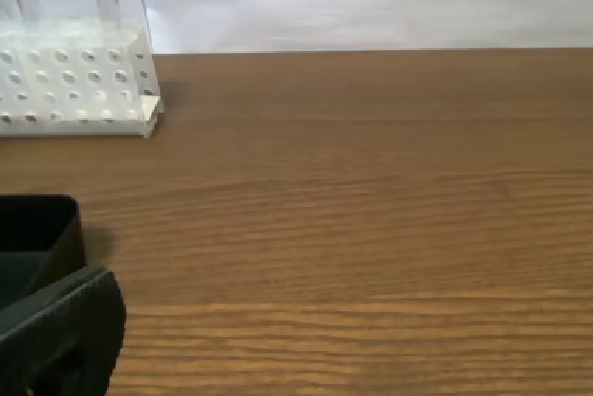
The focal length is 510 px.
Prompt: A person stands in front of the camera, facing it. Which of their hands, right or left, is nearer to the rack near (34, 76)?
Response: right

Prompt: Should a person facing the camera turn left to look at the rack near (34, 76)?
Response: no

